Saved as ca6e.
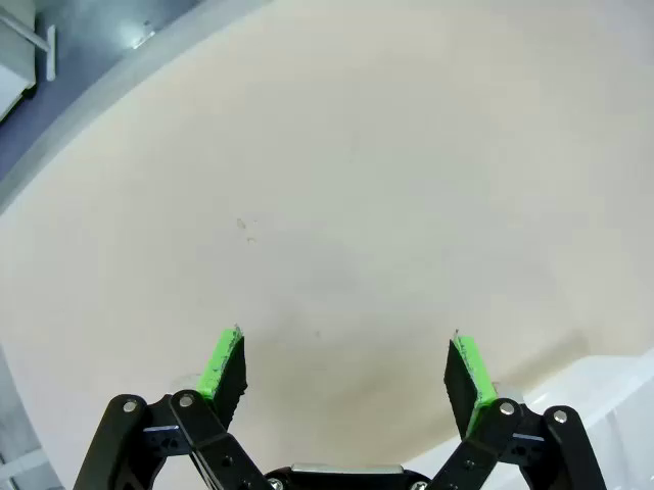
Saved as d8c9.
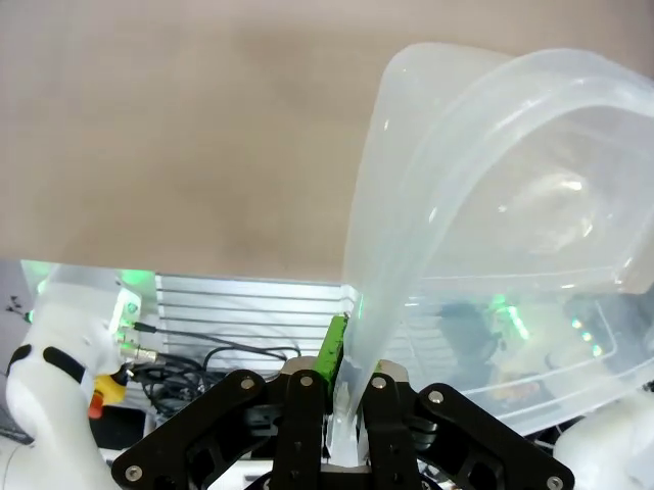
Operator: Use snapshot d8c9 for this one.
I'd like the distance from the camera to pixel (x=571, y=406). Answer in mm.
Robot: It's roughly 199 millimeters from the lens.
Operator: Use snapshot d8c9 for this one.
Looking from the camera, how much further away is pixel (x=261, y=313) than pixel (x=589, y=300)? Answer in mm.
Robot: Pixel (x=261, y=313) sits 321 millimeters further back.
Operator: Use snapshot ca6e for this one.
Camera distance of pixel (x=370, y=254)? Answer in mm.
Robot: Roughly 240 millimeters from the viewpoint.
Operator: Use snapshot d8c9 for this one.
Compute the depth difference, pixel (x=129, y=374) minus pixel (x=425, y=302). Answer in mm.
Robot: Looks like 345 millimeters.
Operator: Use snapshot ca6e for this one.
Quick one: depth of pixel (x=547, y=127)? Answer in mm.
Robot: 230 millimeters from the camera.
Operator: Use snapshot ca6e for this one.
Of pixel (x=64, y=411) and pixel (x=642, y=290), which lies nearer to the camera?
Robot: It's pixel (x=642, y=290).
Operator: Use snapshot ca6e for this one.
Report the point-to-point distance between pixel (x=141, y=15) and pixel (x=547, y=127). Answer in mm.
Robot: Approximately 1448 millimeters.
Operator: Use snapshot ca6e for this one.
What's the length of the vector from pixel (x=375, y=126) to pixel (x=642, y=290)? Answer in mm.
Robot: Straight line: 240 millimeters.
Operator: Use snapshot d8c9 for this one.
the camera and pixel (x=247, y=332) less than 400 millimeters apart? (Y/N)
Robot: N
